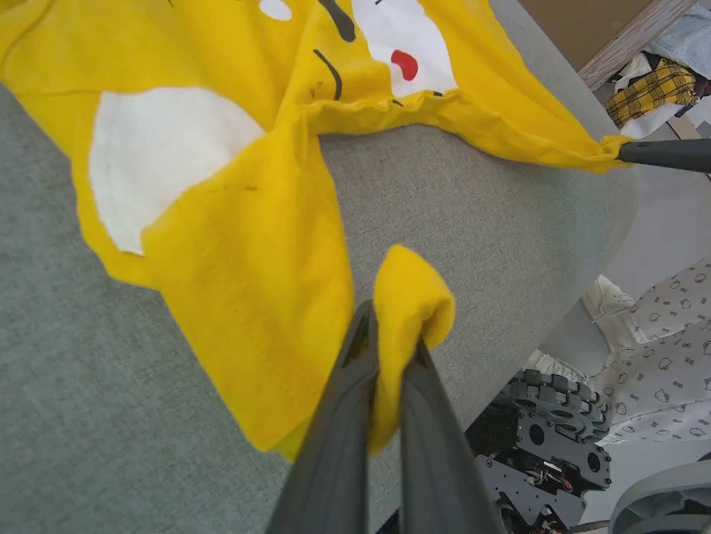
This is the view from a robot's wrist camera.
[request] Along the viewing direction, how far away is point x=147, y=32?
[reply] 0.162 meters or so.
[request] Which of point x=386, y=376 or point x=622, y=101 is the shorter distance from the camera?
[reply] It looks like point x=386, y=376 is nearer.
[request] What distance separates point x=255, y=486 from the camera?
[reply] 0.141 meters or so.
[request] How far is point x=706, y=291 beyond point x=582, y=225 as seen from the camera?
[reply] Estimated 0.238 meters.
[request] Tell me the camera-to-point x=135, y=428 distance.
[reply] Its depth is about 0.131 meters.
